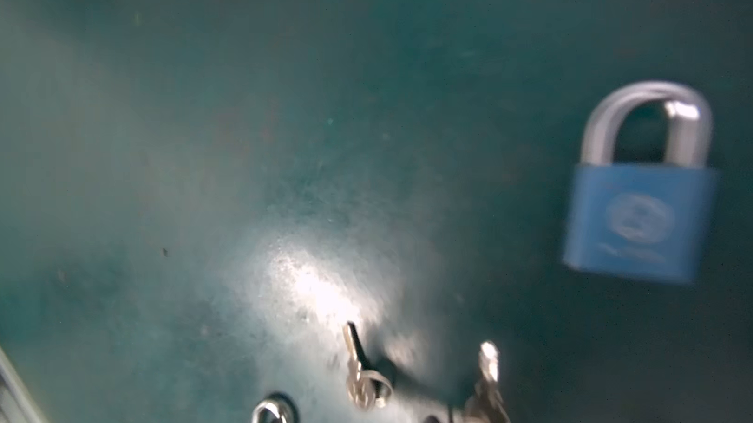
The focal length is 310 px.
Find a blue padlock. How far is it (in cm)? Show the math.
Pixel: (640, 207)
Opposite edges: (630, 277), (660, 81)
Apparent span = sqrt((660 - 630)^2 + (277 - 81)^2) = 198 px
True span: about 4.4 cm
Depth = focal length * true span / apparent span = 310 * 4.4 / 198 = 6.9 cm
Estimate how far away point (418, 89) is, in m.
0.099
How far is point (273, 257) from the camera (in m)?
0.130
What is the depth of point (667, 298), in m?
0.080
